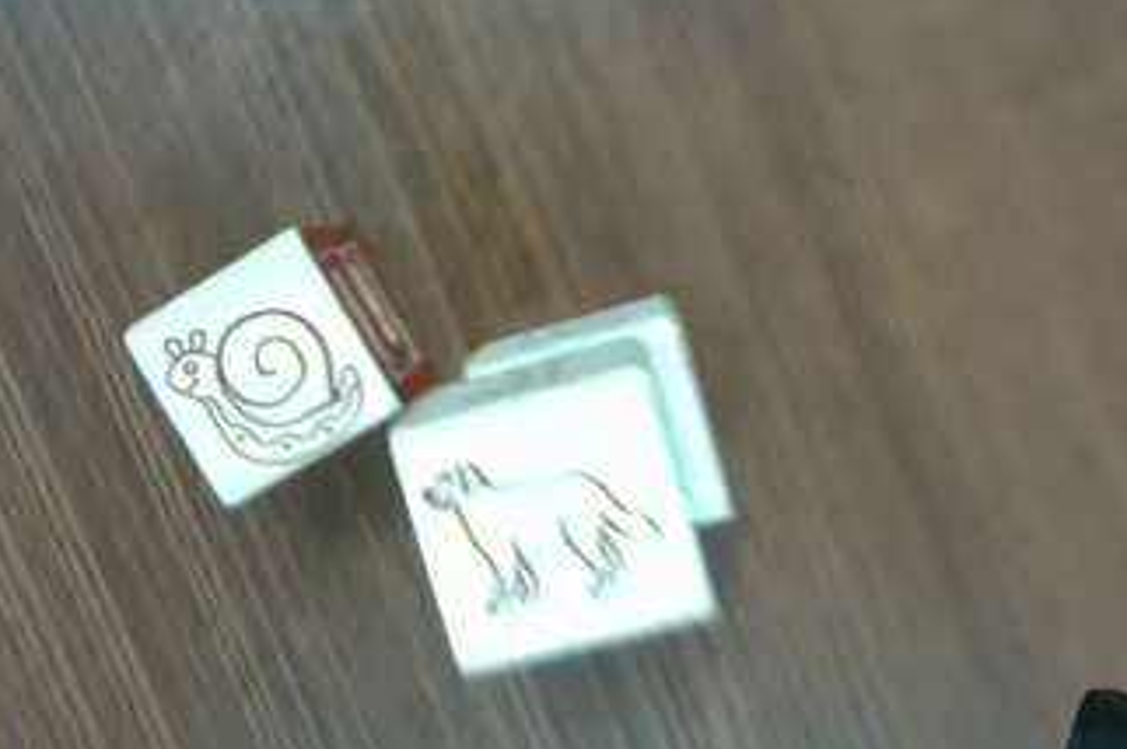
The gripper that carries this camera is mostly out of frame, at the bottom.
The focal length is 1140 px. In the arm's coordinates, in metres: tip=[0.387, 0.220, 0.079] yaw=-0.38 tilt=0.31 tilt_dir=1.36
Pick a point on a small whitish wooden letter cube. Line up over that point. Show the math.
Small whitish wooden letter cube: pixel (281, 362)
Spot straight below the gripper: (532, 587)
Error right in the picture ≈ -0.037 m
Error up in the picture ≈ 0.022 m
Picture right, in the arm's axes = (cos(yaw), sin(yaw)) = (cos(-0.38), sin(-0.38)) = (0.929, -0.371)
Picture up, in the arm's axes = (-sin(yaw), cos(yaw)) = (0.371, 0.929)
Move = error right × picture right + error up × picture up = -0.037 × (0.929, -0.371) + 0.022 × (0.371, 0.929) = (-0.026, 0.034) m
Target = tip + move = (0.387, 0.220) + (-0.026, 0.034) = (0.361, 0.254) m
Length of the move = √((-0.026)² + 0.034²) = 0.043 m
Already lined up (within 0.02 m)? 0.043 ≥ 0.02, so no
